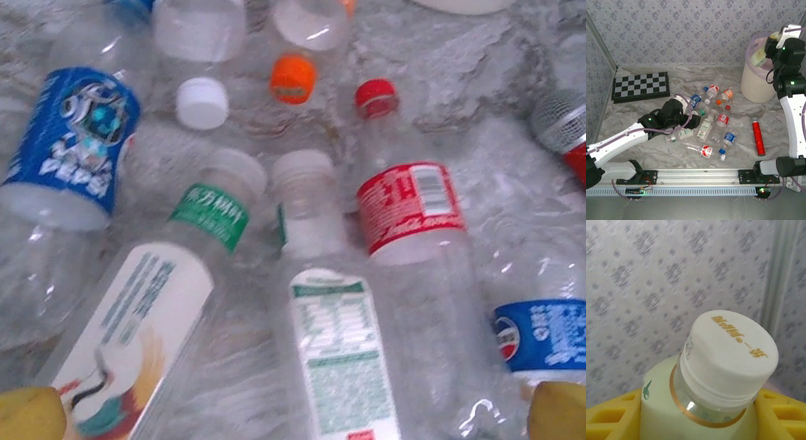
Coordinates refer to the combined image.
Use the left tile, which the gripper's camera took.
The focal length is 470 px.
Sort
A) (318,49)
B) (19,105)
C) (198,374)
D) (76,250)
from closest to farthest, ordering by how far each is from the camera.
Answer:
(76,250)
(198,374)
(19,105)
(318,49)

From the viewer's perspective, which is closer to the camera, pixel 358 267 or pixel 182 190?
pixel 358 267

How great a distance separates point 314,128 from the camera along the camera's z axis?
356 millimetres

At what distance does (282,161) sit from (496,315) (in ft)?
0.554

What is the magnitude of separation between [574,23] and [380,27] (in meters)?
0.227

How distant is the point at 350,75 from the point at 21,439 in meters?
0.358

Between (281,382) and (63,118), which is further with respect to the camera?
(281,382)

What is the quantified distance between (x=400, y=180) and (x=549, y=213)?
169mm

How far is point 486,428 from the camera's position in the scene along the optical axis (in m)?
0.238

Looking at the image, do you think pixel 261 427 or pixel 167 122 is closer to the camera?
pixel 261 427

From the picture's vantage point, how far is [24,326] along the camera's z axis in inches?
10.04

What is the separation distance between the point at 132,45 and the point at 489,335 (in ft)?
0.909

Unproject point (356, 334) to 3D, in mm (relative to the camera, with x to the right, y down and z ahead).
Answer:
(32, 58, 237)

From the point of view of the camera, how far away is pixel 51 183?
230mm

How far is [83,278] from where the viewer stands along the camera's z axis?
0.245 m

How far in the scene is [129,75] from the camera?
28.2 centimetres

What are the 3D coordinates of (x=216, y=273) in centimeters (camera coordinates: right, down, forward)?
(-3.9, 2.7, 23.6)

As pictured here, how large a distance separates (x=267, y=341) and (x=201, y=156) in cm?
13.4

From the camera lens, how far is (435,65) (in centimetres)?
41.4

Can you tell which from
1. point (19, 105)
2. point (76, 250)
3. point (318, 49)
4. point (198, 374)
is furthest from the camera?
point (318, 49)

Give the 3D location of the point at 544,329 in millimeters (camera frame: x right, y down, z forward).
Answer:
(146, 64, 271)

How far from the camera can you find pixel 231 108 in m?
0.346

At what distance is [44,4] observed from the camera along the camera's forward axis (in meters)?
0.345
